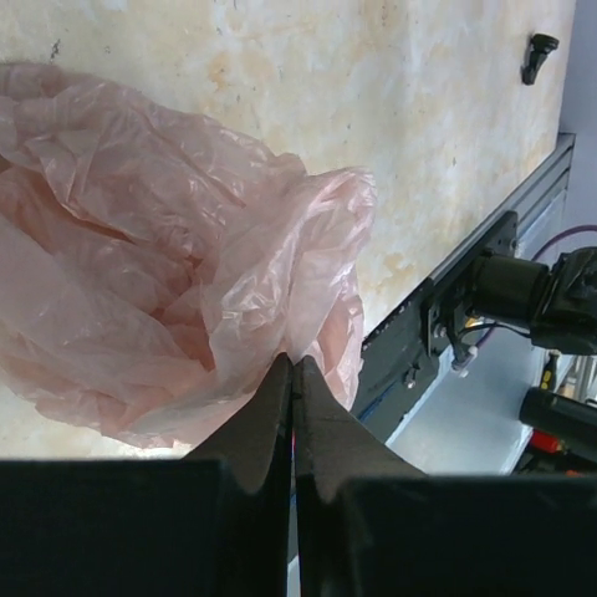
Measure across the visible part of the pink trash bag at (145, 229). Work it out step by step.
Actual span: about 10.1 cm
Endpoints: (83, 425), (184, 111)
Span in pixels = sqrt((184 - 83)^2 + (425 - 111)^2) = 330 px
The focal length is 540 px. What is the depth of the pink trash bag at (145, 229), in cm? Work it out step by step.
Distance = focal length * actual span / span in pixels = 540 * 10.1 / 330 = 16.5 cm
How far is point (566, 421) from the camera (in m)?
0.833
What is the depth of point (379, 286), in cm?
39.4
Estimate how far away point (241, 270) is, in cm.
13.4
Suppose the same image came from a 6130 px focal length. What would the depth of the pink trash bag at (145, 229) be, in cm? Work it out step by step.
Distance = focal length * actual span / span in pixels = 6130 * 10.1 / 330 = 187.6 cm
